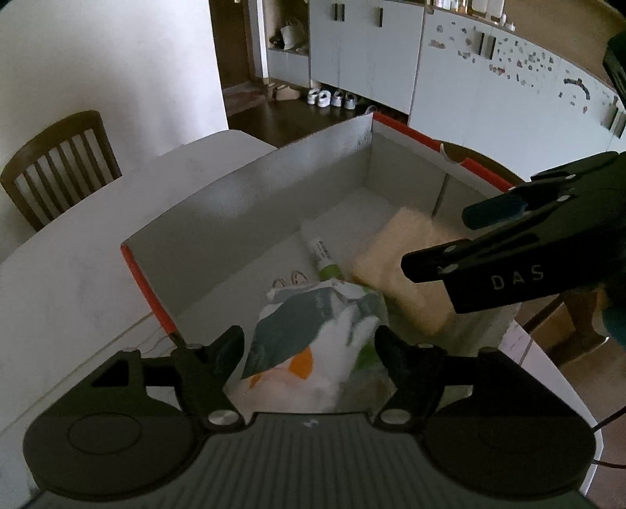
* **depth at the spot at pixel <356, 36>:** 1.584 m.
* **depth at the spot at pixel <273, 56>:** 2.310 m.
* **depth at the spot at pixel <348, 268>:** 0.286 m.
